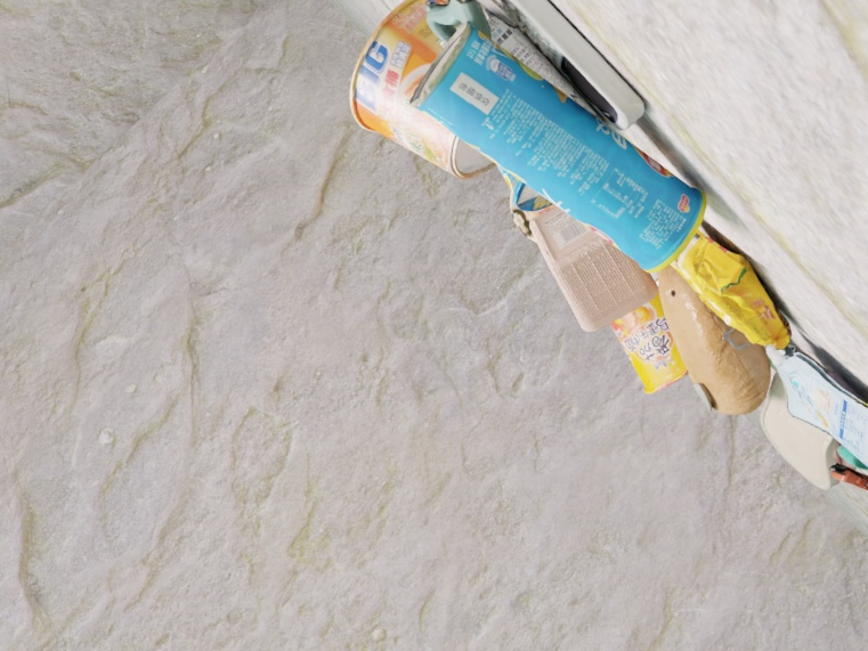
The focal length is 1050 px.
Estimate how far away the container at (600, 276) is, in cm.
106.4
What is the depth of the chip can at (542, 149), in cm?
73.1
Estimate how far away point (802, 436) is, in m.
1.060
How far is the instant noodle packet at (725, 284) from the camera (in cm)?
88.2
